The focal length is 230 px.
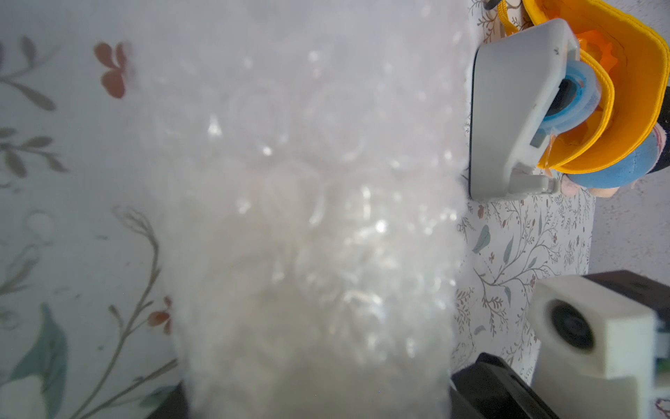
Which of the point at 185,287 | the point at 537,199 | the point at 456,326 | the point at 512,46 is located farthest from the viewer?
the point at 537,199

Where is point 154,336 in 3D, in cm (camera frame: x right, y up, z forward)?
(-6.0, -4.4, 8.5)

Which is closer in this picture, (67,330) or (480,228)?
(67,330)

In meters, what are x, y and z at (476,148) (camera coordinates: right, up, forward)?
(0.121, 0.042, 0.180)

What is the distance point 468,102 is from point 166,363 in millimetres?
234

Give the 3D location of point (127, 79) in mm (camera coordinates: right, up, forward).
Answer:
(-63, 40, 77)

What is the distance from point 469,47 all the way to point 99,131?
0.22 meters

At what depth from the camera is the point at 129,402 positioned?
81 mm

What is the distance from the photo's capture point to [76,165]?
0.235 feet

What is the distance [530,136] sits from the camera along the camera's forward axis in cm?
16.0

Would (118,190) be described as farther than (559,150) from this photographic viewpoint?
No

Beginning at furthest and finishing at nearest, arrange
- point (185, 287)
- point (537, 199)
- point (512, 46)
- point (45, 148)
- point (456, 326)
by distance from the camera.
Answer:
point (537, 199)
point (456, 326)
point (512, 46)
point (185, 287)
point (45, 148)

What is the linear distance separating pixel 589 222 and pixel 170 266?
65.8 cm

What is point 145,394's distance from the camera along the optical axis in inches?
3.28

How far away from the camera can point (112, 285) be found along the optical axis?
0.08m

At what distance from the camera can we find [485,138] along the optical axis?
17.7 cm

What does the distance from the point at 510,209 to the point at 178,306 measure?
30.1 cm

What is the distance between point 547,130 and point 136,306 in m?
0.25

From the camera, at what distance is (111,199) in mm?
77

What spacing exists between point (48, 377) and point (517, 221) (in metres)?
0.35

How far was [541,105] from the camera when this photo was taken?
15.3cm

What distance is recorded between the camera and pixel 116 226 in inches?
3.07
